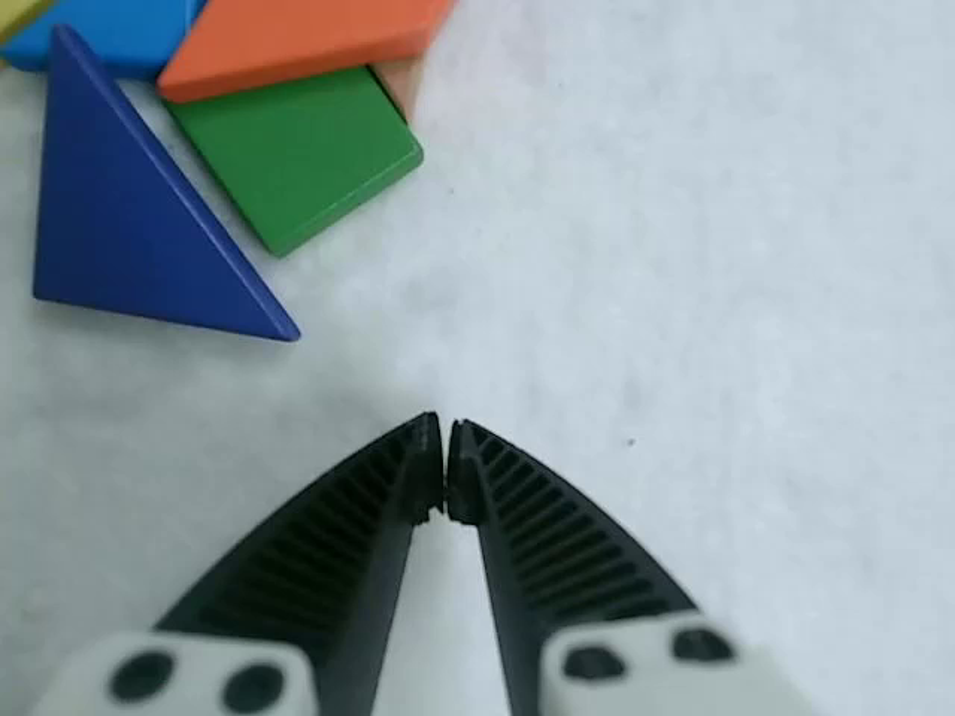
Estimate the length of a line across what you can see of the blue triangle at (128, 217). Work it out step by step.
Actual size ≈ 3.7 cm
Opposite edges: (35, 288), (184, 176)
Apparent size = √((184 - 35)² + (288 - 176)²) = 186 px
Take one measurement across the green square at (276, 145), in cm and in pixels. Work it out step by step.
Actual size ≈ 4.0 cm
Opposite edges: (221, 182), (375, 79)
Apparent size = √((375 - 221)² + (182 - 79)²) = 185 px
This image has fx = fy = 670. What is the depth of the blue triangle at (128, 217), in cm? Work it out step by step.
Distance = focal length × actual size / apparent size = 670 × 3.7 / 186 = 13.3 cm
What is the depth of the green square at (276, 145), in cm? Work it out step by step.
Distance = focal length × actual size / apparent size = 670 × 4.0 / 185 = 14.5 cm
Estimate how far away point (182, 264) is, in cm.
13.6
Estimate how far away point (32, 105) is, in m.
0.147
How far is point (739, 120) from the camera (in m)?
0.165
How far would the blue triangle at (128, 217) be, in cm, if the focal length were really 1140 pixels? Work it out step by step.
Distance = focal length × actual size / apparent size = 1140 × 3.7 / 186 = 22.7 cm
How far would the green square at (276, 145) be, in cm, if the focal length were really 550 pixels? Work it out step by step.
Distance = focal length × actual size / apparent size = 550 × 4.0 / 185 = 11.9 cm
